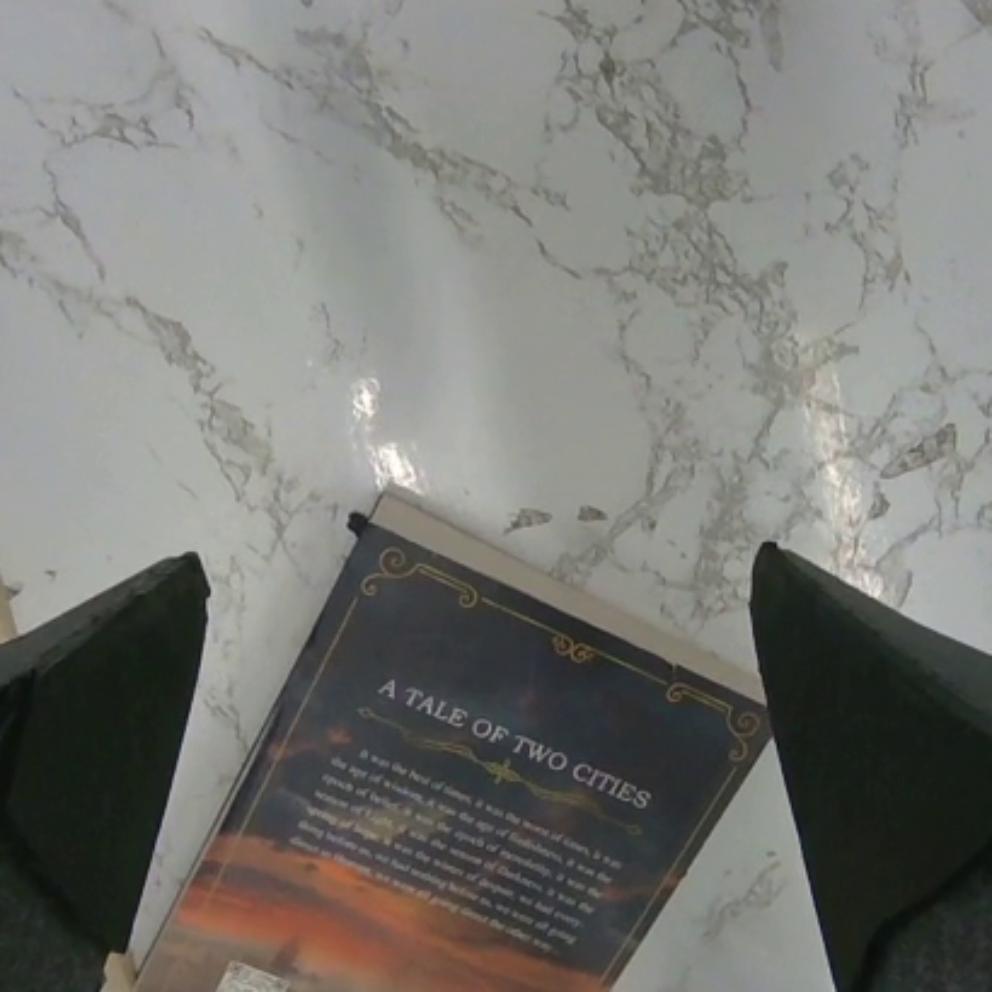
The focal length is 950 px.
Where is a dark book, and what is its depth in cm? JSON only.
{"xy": [497, 765], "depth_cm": 30.1}
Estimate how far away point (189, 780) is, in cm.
32.8
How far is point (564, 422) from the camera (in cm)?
30.0
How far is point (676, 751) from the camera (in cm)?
30.0
